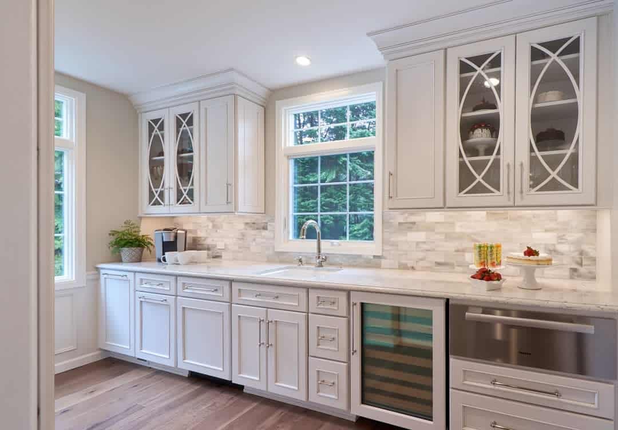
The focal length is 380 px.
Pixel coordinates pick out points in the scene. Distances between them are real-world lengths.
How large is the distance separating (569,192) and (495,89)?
0.74m

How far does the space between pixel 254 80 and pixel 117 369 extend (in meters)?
2.81

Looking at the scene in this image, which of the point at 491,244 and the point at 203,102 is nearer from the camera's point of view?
the point at 491,244

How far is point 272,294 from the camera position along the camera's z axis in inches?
103

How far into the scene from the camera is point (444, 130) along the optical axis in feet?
7.97

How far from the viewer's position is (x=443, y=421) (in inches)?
82.5

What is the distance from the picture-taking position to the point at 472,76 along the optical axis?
93.2 inches

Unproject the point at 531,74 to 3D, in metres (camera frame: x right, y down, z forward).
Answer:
(1.30, -0.82, 2.20)

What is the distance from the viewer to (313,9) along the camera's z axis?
2.26 m

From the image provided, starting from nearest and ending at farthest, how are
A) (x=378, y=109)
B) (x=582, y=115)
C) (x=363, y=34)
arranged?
(x=582, y=115) < (x=363, y=34) < (x=378, y=109)

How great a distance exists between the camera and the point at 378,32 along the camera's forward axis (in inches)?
98.7

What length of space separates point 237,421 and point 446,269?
1.79 m

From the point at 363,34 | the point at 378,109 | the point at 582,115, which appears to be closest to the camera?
the point at 582,115

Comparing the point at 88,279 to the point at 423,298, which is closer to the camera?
the point at 423,298

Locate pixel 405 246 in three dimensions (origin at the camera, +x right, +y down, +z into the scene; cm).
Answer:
(76, 25, 298)

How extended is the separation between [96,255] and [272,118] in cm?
211

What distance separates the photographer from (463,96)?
2.38 m

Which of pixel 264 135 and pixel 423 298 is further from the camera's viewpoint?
pixel 264 135

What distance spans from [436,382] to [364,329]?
488 mm

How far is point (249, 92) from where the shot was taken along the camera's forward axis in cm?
341

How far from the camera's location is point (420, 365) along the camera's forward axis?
2189 millimetres

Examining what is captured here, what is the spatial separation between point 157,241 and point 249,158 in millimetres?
1253

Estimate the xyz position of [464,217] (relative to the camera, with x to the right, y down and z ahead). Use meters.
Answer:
(1.13, 0.01, 2.74)
